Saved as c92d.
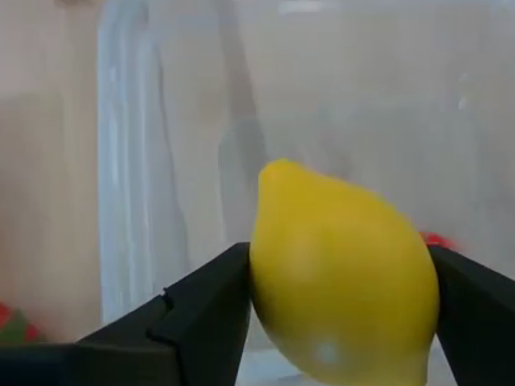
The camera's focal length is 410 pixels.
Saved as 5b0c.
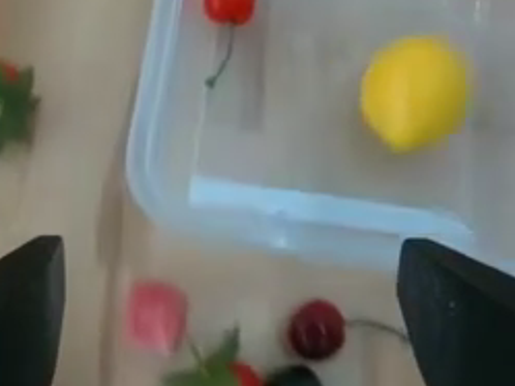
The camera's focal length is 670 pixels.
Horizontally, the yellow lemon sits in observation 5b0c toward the right.
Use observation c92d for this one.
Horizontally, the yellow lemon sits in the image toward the right.
